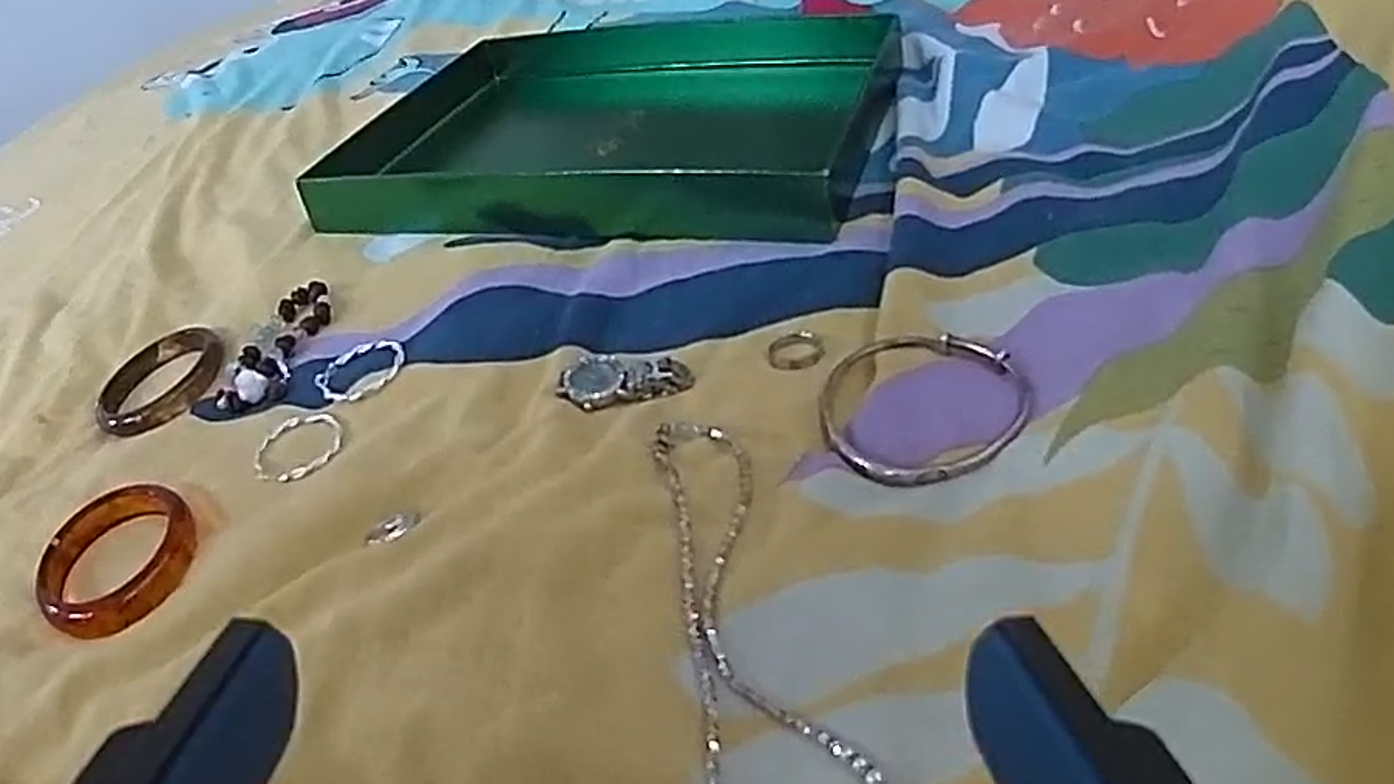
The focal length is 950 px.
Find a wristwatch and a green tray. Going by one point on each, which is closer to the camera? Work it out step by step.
Wristwatch: at (600, 382), depth ≈ 36.2 cm
Green tray: at (737, 124), depth ≈ 52.1 cm
Depths: 36.2 < 52.1
Closer: wristwatch
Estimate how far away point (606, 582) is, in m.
0.27
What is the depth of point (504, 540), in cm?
29.2
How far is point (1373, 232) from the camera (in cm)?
23.0
